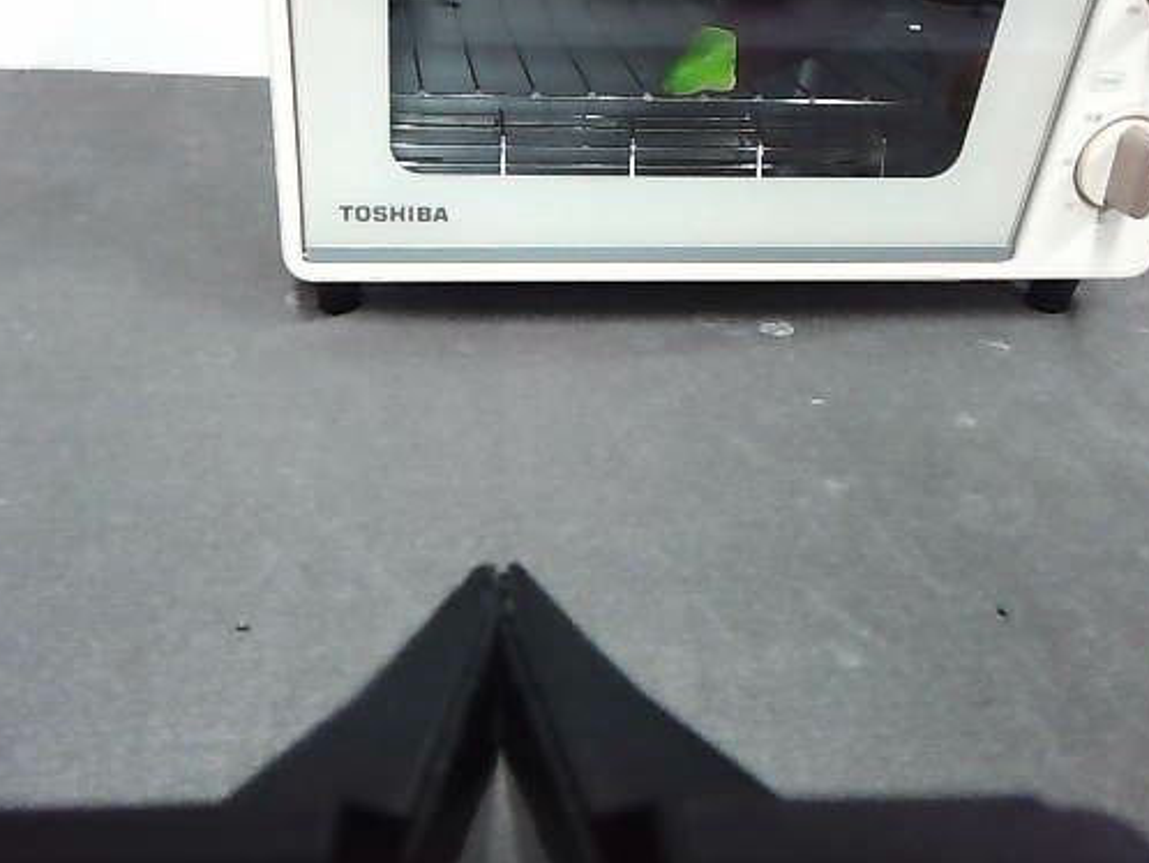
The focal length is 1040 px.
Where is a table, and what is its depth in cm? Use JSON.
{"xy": [21, 434], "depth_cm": 36.1}
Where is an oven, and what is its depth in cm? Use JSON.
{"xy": [317, 63], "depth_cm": 36.4}
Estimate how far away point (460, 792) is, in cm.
9.4
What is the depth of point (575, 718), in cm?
9.0
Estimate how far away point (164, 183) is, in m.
0.558
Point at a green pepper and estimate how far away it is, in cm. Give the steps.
Position in the image: (704, 58)
Opposite edges: (700, 28), (700, 93)
Size in the image = 93 - 28 = 65 px
Actual size ≈ 2.3 cm
Depth = focal length × actual size / size in the image = 1040 × 2.3 / 65 = 36.8 cm
